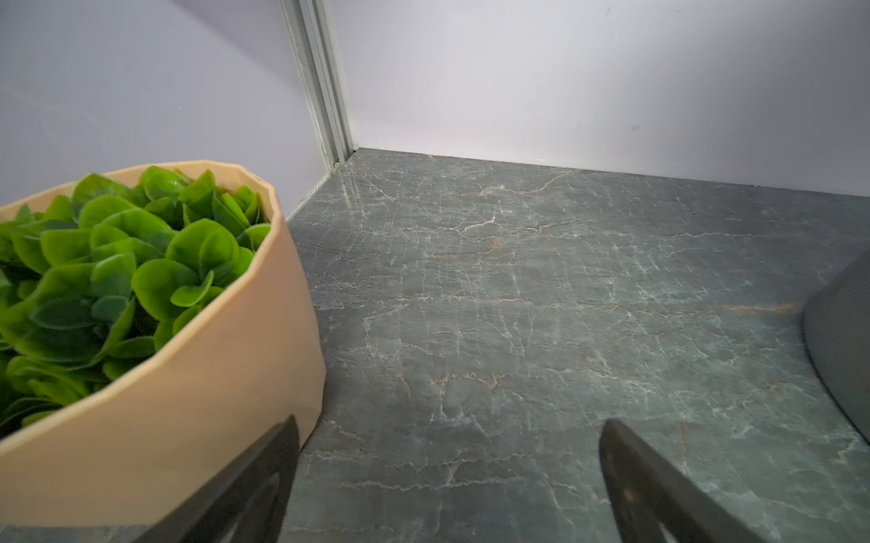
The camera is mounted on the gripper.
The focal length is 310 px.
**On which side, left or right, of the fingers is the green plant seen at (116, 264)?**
It's left for the green plant seen at (116, 264).

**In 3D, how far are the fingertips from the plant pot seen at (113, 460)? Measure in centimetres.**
The plant pot seen at (113, 460) is 9.2 cm away.

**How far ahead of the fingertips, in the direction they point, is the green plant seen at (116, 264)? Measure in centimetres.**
It's 3.5 cm.

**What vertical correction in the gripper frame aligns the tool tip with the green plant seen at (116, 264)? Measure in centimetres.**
For the arm to point straight at the green plant seen at (116, 264), its up/down shift in the end effector's frame is 4.1 cm up.

